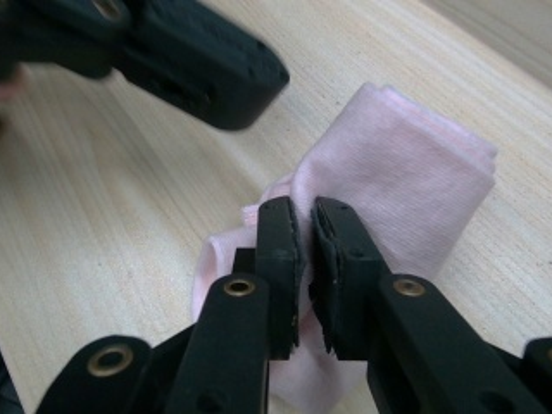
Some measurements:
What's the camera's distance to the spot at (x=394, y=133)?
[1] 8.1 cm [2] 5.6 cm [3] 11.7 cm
[1]
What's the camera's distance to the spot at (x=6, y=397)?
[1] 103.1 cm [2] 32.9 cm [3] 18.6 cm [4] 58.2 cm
[3]
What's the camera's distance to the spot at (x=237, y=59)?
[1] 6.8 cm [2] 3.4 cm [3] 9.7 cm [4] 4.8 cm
[3]
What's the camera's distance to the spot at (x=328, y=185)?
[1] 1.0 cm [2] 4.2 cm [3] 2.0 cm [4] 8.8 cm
[4]
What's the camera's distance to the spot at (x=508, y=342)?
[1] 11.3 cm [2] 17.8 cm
[1]
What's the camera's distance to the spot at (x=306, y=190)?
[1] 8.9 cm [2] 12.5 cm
[1]
